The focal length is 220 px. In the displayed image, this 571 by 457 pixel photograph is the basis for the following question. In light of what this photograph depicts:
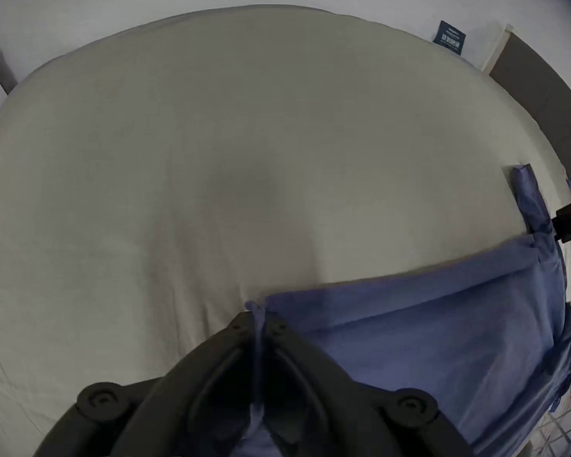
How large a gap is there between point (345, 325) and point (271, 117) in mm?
185

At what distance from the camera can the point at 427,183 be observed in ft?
0.598

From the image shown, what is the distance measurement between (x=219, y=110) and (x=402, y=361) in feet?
0.910

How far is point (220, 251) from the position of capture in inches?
5.36

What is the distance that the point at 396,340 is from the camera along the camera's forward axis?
136 millimetres

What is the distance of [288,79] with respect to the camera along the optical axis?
0.725 feet

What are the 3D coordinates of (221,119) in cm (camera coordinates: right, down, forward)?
(-5.9, -10.3, 18.2)

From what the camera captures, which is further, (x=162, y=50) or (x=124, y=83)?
(x=162, y=50)

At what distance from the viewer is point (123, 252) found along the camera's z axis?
12.6 cm

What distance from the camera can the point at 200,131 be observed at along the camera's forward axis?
0.570ft

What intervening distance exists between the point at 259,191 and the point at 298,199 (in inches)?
1.17

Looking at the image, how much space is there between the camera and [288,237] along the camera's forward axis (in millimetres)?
145

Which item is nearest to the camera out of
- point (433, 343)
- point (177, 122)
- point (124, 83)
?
point (433, 343)

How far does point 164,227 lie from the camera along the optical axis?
0.448 ft

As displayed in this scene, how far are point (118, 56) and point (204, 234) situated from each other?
45.5 cm

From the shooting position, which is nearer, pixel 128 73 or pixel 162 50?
pixel 128 73

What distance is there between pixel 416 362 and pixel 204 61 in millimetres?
417

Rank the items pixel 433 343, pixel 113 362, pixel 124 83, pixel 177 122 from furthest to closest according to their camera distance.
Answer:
1. pixel 124 83
2. pixel 177 122
3. pixel 433 343
4. pixel 113 362

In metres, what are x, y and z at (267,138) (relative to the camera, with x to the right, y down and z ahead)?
(-0.015, -0.078, 0.177)

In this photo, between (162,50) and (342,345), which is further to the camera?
(162,50)

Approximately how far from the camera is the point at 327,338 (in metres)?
0.126

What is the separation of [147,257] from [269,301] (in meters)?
0.088

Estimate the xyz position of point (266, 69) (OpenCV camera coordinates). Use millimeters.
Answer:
(-19, -201, 227)
